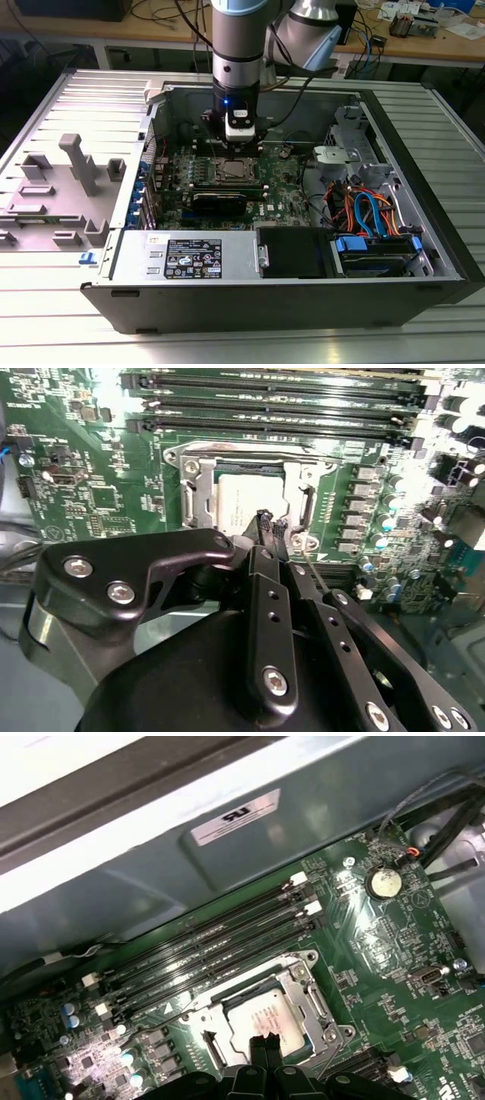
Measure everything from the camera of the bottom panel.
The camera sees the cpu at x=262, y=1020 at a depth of 7.6 in.
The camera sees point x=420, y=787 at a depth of 6.6 in.
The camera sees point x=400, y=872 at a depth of 8.0 in.
